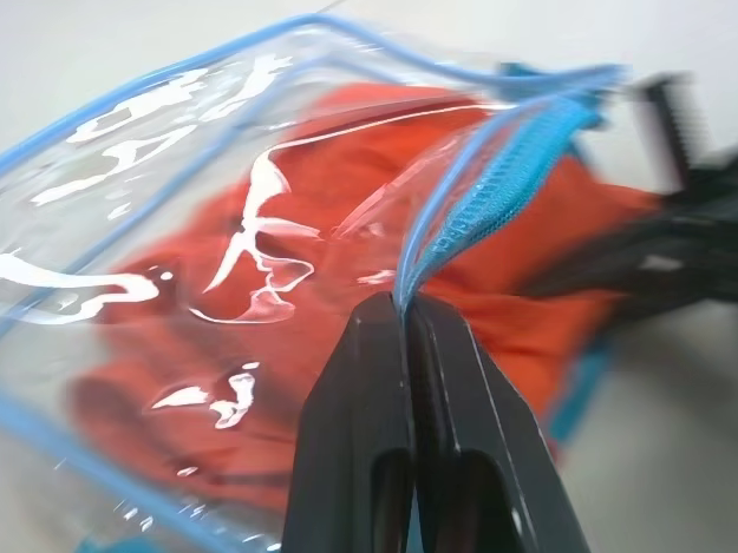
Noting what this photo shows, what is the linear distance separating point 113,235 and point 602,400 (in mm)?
206

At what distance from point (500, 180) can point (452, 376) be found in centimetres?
4.9

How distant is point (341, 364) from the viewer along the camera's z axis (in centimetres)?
6.9

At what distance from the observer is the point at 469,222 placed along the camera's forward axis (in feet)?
0.30

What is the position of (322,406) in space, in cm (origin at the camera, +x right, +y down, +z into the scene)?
(-0.6, 1.8, 6.3)

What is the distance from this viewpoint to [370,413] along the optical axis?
0.197 ft

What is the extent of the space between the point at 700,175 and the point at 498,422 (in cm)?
15.8

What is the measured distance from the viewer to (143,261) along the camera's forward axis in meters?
0.18

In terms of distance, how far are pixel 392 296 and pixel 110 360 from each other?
0.406 feet

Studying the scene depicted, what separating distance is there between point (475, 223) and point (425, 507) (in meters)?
0.05

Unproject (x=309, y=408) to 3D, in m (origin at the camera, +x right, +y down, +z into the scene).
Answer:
(-0.008, 0.018, 0.063)

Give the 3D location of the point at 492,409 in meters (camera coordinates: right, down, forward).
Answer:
(0.017, 0.018, 0.062)

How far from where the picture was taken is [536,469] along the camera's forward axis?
2.24 inches

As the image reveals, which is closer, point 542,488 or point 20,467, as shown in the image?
point 542,488

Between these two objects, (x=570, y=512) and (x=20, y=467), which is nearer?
(x=570, y=512)

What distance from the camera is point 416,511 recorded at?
66 millimetres

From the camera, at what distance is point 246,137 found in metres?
0.24

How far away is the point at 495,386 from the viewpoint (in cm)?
6.5

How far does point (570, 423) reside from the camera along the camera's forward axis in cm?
16.3
